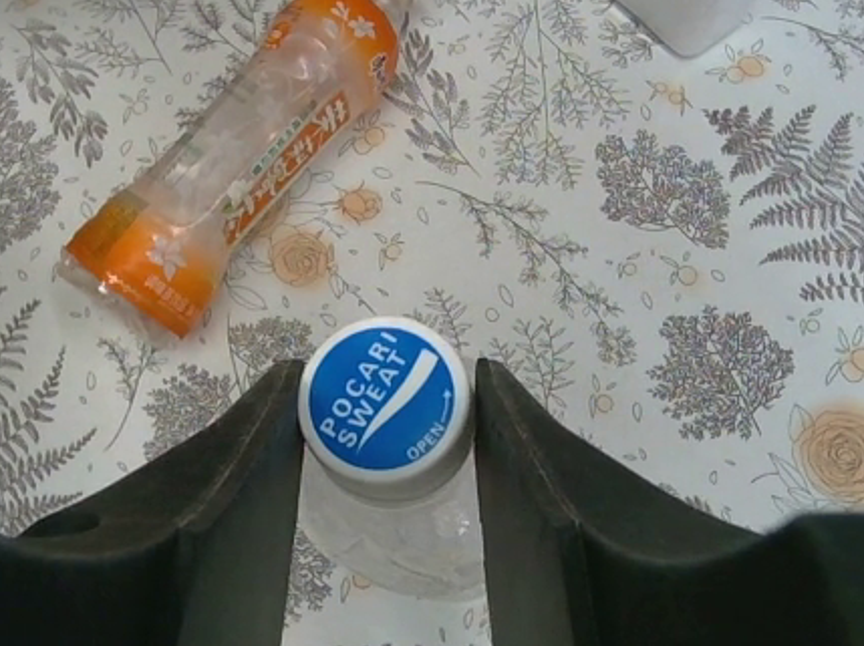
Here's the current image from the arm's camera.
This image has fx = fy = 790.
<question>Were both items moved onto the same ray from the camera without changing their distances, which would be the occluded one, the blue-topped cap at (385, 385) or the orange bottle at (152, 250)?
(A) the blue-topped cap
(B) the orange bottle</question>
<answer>B</answer>
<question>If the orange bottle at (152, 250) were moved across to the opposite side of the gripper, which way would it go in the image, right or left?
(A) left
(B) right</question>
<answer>B</answer>
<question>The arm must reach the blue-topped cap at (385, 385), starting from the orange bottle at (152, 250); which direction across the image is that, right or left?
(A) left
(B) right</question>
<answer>B</answer>
